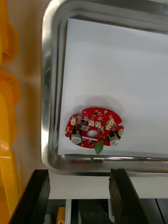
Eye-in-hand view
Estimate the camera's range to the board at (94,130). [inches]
around 8.9 in

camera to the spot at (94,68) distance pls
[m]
around 0.189 m

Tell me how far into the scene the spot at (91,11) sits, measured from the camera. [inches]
around 6.0 in

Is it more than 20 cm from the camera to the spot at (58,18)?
no

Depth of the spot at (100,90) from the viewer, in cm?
around 20.4 cm

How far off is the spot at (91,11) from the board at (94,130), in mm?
around 161 mm

